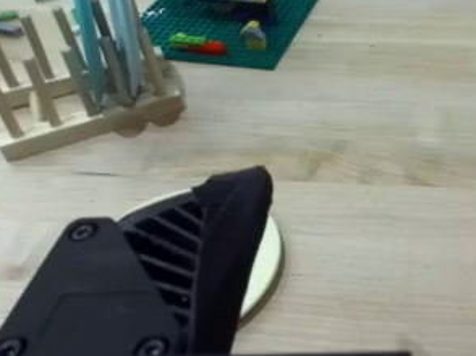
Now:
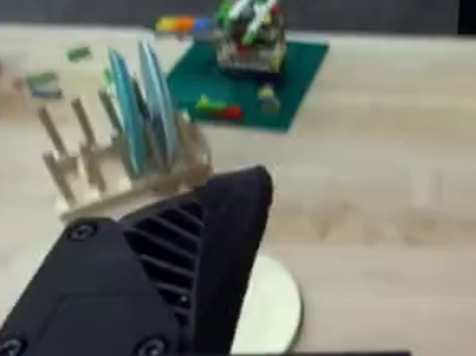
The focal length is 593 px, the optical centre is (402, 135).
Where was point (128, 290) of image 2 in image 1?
on the gripper
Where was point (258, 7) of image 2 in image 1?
out of view
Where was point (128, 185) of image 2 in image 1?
[85, 119]
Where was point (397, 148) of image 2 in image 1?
[399, 85]
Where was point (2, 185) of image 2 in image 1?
out of view
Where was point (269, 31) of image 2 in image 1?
out of view
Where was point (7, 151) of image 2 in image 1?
out of view
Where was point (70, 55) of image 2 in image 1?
out of view
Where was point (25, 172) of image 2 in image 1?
out of view
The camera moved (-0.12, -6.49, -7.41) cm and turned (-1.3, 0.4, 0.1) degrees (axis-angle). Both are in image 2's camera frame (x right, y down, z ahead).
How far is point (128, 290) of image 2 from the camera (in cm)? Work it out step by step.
In image 1: it moves with the camera, so can't triangulate
Depth by eye ~ 12.1 cm
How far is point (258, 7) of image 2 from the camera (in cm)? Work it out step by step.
In image 1: out of view, so can't triangulate
Depth by eye ~ 57.5 cm
